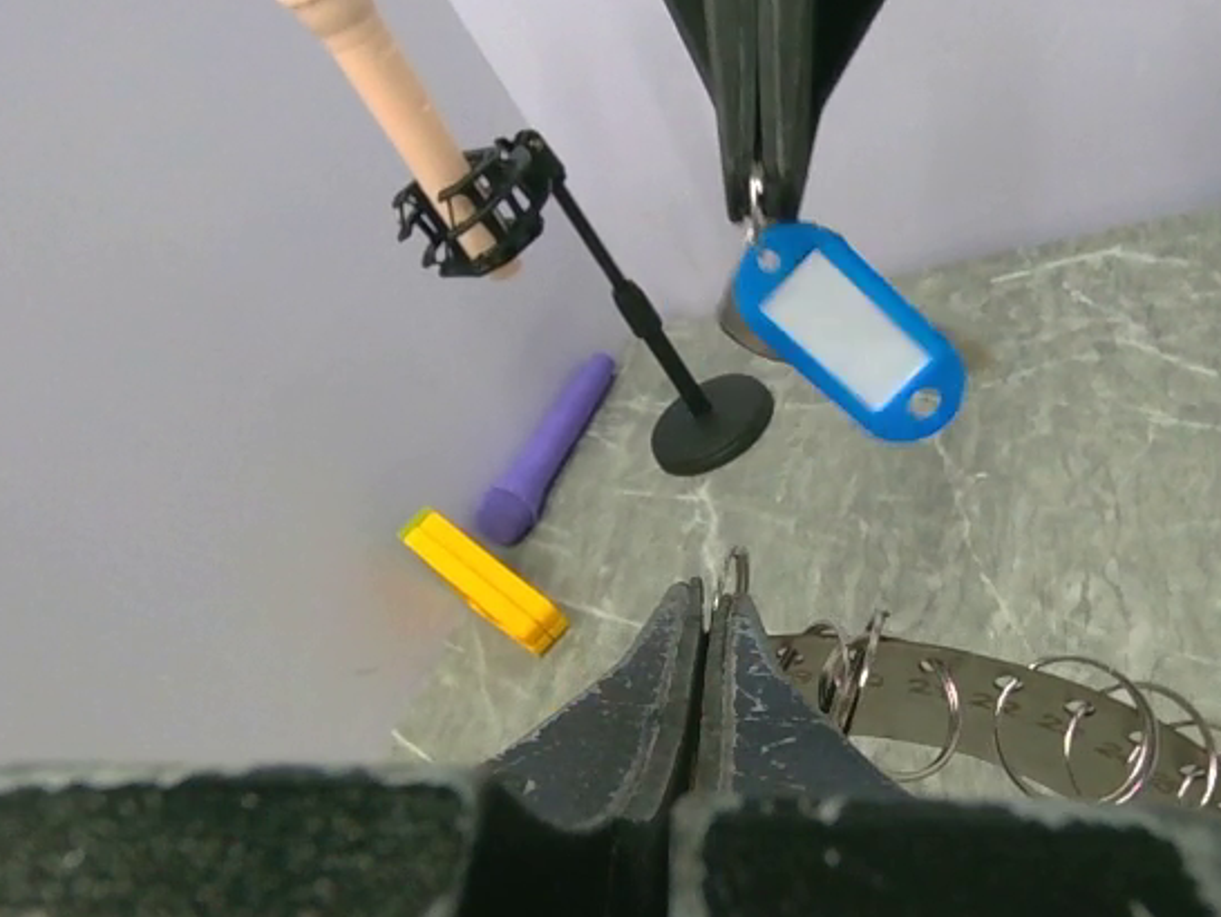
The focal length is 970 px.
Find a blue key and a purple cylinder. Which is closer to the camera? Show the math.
Blue key: at (826, 312), depth ≈ 16.4 cm
Purple cylinder: at (517, 493), depth ≈ 82.5 cm
Depths: 16.4 < 82.5
Closer: blue key
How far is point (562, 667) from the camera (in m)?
0.694
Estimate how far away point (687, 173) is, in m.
0.895
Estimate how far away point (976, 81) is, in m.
0.745
